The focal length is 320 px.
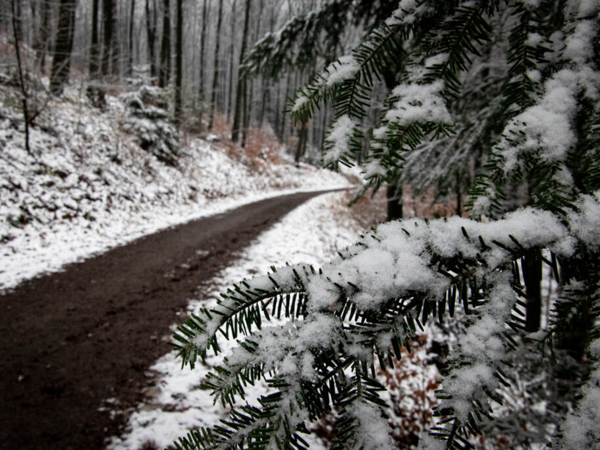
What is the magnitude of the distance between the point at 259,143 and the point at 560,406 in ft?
72.0

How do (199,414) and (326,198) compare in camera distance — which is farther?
(326,198)

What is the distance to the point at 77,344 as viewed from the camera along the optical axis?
3.77m

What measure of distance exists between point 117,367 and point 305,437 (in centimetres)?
216

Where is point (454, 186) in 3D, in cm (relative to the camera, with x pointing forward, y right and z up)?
(292, 141, 36)

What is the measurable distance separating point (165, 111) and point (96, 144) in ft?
12.1

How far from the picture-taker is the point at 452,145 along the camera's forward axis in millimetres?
2664

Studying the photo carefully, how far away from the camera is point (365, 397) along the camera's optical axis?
23.3 inches

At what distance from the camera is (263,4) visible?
25868 millimetres

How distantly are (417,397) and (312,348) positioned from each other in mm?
3843

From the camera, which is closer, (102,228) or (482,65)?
(482,65)

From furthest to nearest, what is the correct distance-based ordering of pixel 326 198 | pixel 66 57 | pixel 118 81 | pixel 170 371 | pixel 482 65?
pixel 326 198 → pixel 118 81 → pixel 66 57 → pixel 170 371 → pixel 482 65

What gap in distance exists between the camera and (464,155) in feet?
7.91

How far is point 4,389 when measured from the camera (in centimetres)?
303

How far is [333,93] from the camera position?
1.00 meters

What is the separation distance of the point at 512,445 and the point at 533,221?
3371mm

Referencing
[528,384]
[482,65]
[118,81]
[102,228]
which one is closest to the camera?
[482,65]

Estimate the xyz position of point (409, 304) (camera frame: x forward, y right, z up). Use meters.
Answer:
(0.57, 0.20, -0.14)

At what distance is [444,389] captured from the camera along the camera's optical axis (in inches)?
19.8

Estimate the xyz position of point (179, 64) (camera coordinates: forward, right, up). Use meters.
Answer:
(14.76, -5.66, 7.54)

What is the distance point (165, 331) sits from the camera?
13.8 ft

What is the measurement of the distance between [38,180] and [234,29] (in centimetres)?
2796

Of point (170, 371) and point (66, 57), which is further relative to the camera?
point (66, 57)
